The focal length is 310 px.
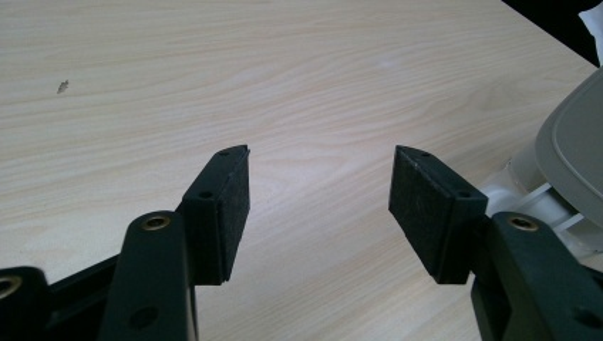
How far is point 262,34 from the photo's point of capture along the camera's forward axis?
34.2 centimetres

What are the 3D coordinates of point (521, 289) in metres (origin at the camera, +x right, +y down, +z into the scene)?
(0.041, 0.022, 0.057)

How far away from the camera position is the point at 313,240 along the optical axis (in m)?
0.215

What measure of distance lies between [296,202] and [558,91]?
40.9 cm

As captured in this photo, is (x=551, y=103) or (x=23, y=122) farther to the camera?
(x=551, y=103)

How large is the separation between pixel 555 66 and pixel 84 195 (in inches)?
23.43

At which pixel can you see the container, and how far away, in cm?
(562,155), 14.8 cm

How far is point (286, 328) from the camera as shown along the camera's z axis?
0.180 meters

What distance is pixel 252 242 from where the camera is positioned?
0.205 meters

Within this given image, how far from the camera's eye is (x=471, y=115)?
1.105ft

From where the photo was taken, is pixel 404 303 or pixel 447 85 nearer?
pixel 404 303

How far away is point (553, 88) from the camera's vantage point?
0.410 meters

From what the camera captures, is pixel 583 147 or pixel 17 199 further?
pixel 17 199

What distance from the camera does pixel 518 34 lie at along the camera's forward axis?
488 mm

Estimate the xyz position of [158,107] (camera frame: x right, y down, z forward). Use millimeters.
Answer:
(-118, -53, 254)

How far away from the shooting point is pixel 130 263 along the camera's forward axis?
61 millimetres

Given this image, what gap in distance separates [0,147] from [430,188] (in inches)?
10.58

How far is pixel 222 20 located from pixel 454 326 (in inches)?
14.07
